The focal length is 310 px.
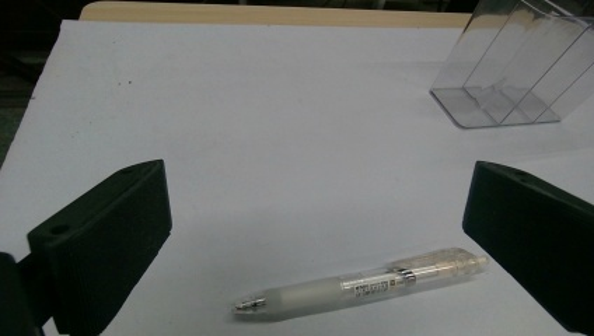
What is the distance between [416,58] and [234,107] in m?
0.23

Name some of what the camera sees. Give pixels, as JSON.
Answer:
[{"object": "clear organizer", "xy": [514, 66]}, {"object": "clear pen", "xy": [364, 284]}]

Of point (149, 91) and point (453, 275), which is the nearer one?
point (453, 275)

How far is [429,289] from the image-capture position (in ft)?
0.57

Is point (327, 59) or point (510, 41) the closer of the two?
point (510, 41)

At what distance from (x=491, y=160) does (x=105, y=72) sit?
1.083 ft

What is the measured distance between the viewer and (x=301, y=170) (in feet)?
0.71

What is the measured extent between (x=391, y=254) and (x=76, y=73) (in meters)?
0.28

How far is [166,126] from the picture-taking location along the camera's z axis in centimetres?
22.3

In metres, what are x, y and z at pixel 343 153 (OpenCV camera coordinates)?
(0.036, -0.012, 0.235)

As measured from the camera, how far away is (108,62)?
0.849 ft

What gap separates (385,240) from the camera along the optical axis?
0.627 ft

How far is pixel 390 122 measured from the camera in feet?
0.88

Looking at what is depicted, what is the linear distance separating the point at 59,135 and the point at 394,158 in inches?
9.42

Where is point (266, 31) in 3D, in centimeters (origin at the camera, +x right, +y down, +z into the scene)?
(-3.4, -15.2, 33.6)

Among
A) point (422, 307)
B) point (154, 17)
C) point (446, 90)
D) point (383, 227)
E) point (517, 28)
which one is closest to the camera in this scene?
point (422, 307)

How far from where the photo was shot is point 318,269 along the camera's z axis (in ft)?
0.57

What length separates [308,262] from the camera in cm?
17.4
